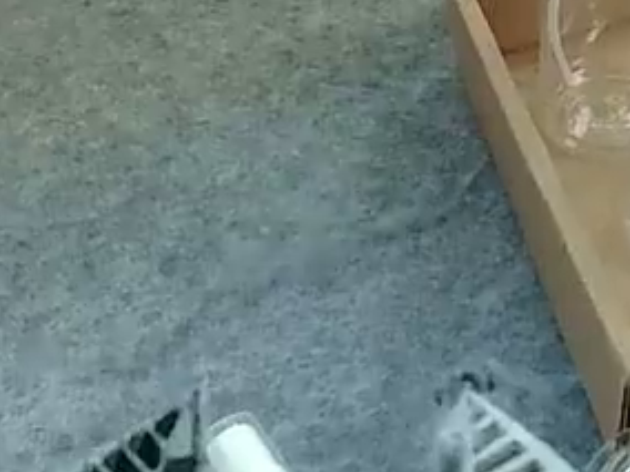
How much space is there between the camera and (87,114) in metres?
0.349

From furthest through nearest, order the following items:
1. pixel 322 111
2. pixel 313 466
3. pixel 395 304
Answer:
pixel 322 111 > pixel 395 304 > pixel 313 466

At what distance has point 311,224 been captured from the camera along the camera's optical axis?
11.80 inches

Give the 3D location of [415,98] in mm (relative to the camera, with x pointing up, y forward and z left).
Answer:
(44, 327, -32)

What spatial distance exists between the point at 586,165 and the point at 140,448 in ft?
0.670

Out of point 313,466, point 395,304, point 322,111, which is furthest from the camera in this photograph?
point 322,111

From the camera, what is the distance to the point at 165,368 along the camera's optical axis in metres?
0.273

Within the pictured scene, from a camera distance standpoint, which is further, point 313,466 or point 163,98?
point 163,98

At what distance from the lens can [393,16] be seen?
0.356 m

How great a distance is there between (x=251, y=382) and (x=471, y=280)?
0.217 ft

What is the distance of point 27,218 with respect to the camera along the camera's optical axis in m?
0.320

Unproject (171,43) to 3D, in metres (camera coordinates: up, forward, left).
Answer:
(0.071, 0.366, 0.052)

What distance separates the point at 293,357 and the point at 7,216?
11.6cm

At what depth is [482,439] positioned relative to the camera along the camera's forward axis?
0.123 meters

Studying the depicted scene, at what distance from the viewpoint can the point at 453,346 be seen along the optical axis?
10.41 inches

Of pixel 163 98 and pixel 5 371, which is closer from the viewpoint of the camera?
pixel 5 371

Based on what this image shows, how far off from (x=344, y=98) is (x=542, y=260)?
0.099 m

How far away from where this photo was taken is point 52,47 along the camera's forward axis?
0.378 meters

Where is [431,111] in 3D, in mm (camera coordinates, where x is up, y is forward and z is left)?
(39, 322, -36)

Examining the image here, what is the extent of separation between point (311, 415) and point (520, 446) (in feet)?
0.459

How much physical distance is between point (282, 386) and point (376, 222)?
2.36 inches

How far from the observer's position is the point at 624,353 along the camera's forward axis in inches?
8.31
